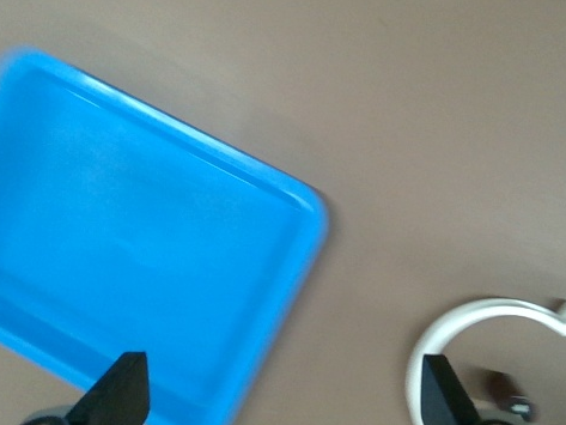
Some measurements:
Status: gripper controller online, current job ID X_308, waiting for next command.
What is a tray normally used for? A tray is normally used for holding or carrying things.
Now determine: pixel <119, 411> or pixel <108, 196>, which is farther from the camera? Format: JSON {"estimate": "pixel <108, 196>"}
i need the depth for pixel <257, 152>
(in millimetres) Format: JSON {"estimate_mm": 426}
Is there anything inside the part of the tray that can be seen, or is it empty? The visible part of the tray is empty.
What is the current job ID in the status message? The current job ID is X_308.
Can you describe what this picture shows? A slightly blurry view of a plain brownish-grey surface with a blue tray on the left, a white curved ring-like object at the lower right with a small dark item near it, and two black gripper fingers at the bottom edge.
